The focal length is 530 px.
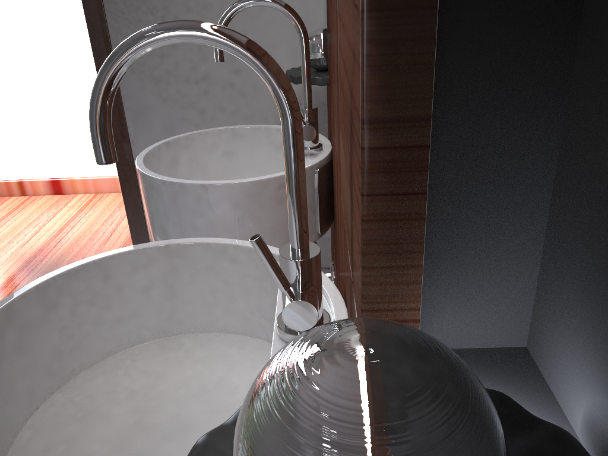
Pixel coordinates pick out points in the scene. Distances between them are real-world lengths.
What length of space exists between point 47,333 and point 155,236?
16.7 inches

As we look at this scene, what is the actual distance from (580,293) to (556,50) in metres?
0.13

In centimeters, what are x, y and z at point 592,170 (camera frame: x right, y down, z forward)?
(15, -3, 27)

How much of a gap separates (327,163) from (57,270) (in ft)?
1.82

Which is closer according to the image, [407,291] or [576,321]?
[576,321]

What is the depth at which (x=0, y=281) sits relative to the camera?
2.41 metres

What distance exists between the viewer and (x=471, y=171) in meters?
0.32

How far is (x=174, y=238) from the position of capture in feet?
3.37

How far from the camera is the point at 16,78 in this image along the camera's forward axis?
3.10 meters

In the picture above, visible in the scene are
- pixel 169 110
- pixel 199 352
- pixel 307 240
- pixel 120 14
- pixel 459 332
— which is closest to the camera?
pixel 459 332

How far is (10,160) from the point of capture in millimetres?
3315

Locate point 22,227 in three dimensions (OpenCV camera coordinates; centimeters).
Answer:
(-157, 0, 295)

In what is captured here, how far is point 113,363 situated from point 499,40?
0.66 m

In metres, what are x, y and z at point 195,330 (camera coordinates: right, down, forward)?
(-0.16, 0.15, 0.80)

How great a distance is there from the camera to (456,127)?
1.00ft

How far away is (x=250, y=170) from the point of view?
4.44 feet

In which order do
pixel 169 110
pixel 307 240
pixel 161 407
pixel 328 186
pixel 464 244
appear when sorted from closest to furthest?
pixel 464 244 < pixel 307 240 < pixel 161 407 < pixel 328 186 < pixel 169 110

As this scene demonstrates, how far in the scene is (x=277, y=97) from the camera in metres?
0.45

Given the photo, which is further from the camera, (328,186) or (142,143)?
(142,143)

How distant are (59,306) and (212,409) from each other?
0.78 feet

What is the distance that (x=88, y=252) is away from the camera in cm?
263

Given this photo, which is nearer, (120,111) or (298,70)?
(298,70)

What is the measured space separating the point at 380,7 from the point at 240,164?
1.09m
